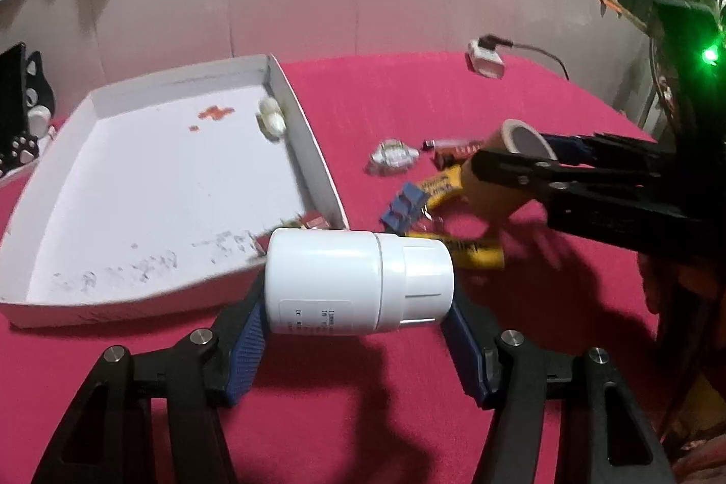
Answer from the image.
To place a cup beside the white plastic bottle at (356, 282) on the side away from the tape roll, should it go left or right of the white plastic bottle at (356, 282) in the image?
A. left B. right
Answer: A
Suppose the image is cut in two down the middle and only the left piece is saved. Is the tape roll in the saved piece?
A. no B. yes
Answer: A
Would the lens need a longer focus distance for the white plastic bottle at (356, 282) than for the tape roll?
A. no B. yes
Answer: A
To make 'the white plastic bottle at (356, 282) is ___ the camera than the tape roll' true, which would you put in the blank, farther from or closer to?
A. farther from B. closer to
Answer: B
